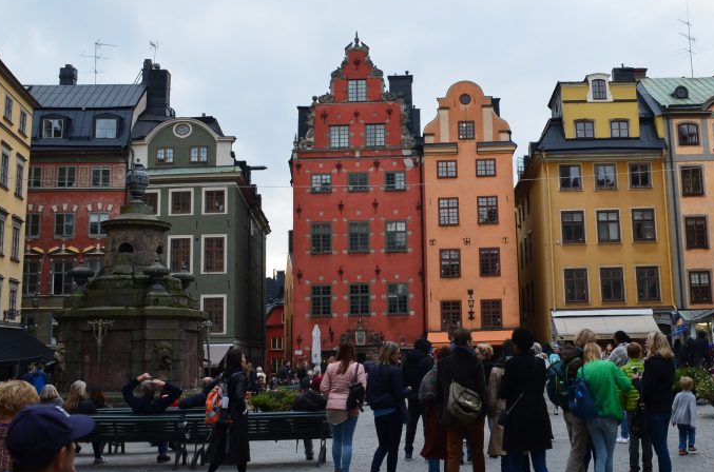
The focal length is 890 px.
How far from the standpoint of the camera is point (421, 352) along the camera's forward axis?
14.2 meters

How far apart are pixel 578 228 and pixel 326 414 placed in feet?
116

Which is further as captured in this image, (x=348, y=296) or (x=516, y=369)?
(x=348, y=296)

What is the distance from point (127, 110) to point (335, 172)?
44.8 feet

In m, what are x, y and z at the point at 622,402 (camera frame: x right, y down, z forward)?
(3.30, 2.08, 10.91)

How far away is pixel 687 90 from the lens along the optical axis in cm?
4849

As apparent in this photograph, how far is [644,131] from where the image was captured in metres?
47.3

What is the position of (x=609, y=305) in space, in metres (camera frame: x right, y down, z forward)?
(13.12, 3.61, 45.64)

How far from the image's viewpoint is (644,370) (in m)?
9.80

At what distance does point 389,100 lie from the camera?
48.0 m

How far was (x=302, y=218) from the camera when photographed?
1879 inches

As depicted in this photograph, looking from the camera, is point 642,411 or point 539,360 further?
point 642,411

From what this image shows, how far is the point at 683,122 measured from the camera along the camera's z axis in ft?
153

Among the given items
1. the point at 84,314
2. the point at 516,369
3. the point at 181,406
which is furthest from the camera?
the point at 84,314

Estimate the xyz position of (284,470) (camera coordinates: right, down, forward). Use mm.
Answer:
(-1105, 3600, 13920)

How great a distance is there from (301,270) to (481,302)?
9.65 metres

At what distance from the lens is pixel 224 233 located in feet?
161

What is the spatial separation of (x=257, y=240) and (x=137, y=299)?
39.3 metres

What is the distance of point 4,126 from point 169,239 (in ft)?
32.9

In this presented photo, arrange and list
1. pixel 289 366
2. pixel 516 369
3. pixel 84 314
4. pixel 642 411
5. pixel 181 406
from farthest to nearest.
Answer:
pixel 289 366
pixel 84 314
pixel 181 406
pixel 642 411
pixel 516 369

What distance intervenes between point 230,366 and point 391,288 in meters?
35.2

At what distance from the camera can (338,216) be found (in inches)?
1873

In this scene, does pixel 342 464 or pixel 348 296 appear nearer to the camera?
pixel 342 464
